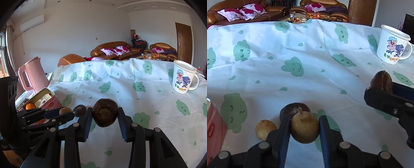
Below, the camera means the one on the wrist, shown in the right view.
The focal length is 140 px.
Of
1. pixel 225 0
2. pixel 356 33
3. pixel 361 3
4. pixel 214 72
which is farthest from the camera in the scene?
pixel 361 3

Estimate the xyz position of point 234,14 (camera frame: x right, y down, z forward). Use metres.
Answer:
(-1.282, -1.196, 1.819)

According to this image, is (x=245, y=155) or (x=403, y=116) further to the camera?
(x=403, y=116)

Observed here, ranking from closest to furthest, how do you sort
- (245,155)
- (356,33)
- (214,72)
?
(245,155)
(214,72)
(356,33)

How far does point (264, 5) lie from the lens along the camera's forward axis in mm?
3014

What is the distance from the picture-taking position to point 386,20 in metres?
2.969

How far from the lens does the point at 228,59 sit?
10.67 inches

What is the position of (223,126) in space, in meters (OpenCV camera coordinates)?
(-0.107, 0.053, 0.136)

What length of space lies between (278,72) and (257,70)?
4.6 centimetres

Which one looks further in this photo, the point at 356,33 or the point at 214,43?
the point at 356,33

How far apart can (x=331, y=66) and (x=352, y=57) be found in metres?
0.099

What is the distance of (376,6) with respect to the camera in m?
3.391

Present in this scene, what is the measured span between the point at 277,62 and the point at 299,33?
10.4 cm

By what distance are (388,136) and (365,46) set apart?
31.4 centimetres

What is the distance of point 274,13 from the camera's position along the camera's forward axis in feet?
8.834

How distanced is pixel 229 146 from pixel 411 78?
16.88 inches

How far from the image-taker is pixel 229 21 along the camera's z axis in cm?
174.3

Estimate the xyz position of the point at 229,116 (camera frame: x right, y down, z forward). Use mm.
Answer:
(-114, 45, 161)

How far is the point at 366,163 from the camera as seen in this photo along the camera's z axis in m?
0.065

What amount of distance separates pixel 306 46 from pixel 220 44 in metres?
0.224

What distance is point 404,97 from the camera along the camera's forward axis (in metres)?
0.130

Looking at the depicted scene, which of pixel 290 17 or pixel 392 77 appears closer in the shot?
pixel 392 77

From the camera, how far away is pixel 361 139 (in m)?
0.157
